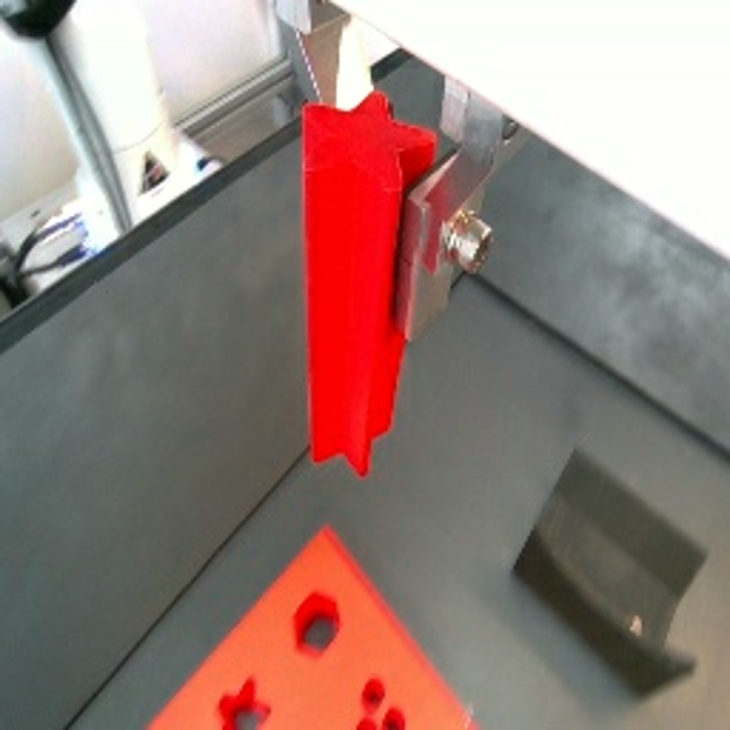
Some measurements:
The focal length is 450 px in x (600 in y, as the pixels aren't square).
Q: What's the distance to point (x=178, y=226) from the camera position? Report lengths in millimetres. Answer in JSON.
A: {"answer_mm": 402}
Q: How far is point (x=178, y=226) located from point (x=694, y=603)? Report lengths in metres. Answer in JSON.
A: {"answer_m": 0.525}
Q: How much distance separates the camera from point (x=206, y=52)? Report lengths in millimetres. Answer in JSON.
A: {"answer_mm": 905}
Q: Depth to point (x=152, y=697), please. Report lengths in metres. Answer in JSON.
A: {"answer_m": 0.367}
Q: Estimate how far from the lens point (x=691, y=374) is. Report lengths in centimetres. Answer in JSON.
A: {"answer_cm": 46.8}
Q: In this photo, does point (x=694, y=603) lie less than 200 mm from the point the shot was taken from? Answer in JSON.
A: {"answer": false}
